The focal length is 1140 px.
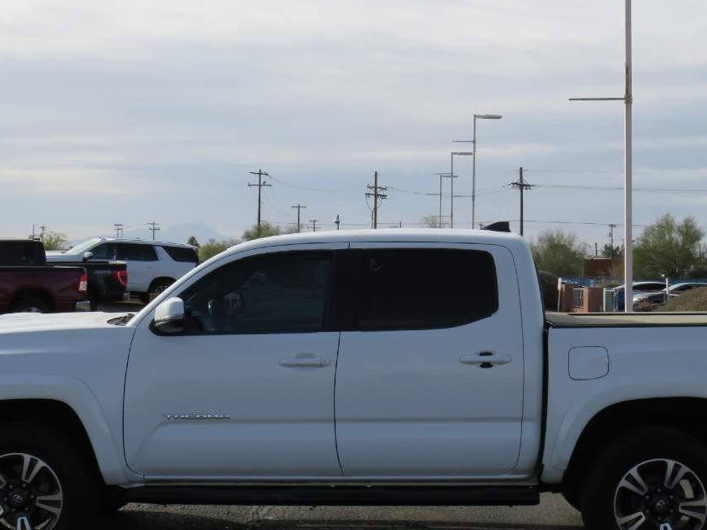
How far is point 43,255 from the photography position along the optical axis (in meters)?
26.8

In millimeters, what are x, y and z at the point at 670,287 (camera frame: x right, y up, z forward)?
(14546, -1057, 52211)

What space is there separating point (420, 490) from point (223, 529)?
76.6 inches

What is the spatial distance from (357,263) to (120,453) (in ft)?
5.89

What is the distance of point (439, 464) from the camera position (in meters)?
6.66

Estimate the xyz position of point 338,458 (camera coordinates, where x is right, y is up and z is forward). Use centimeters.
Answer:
(-9, -113, 670)

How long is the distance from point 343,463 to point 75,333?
180 cm

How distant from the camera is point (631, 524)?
6.70 m

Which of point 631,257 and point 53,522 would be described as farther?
point 631,257

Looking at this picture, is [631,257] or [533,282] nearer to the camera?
[533,282]

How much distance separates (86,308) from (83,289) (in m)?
1.34

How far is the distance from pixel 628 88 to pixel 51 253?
20212 millimetres

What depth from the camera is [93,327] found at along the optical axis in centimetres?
702

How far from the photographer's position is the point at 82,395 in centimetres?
681

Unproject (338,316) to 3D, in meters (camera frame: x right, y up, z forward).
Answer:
(-0.09, -0.31, 6.87)

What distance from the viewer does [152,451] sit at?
6.78m

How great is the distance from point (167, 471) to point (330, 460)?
3.18ft

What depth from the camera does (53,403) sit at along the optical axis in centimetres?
698

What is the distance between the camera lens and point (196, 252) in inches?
1465

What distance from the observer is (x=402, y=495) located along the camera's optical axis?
6679 mm
